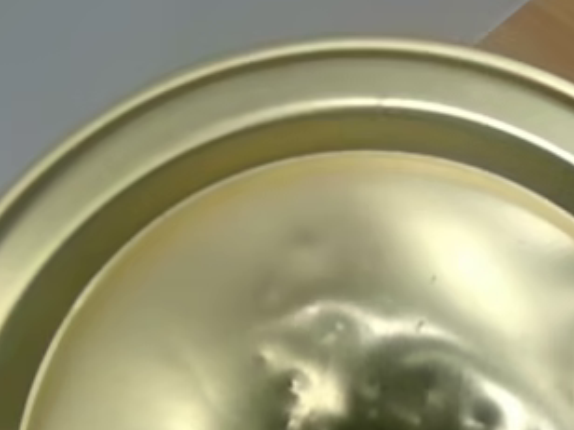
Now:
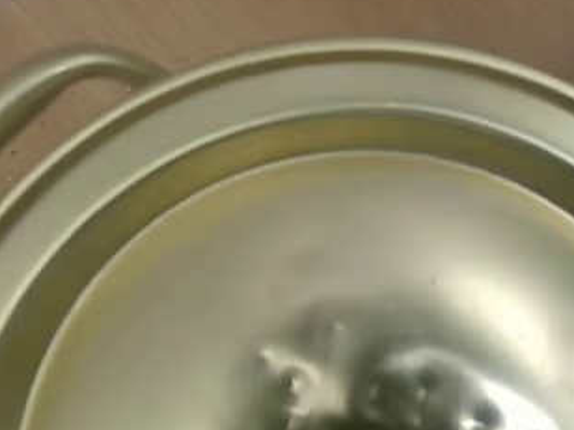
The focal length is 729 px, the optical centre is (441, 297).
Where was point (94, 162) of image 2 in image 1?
moved
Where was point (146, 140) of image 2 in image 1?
moved
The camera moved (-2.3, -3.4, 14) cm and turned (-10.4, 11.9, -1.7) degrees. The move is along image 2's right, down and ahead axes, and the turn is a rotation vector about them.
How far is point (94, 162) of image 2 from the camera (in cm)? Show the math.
Match in image 1: it moved, so can't triangulate
Depth ≈ 14.0 cm
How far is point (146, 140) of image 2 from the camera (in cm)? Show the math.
Match in image 1: it moved, so can't triangulate
Depth ≈ 14.1 cm
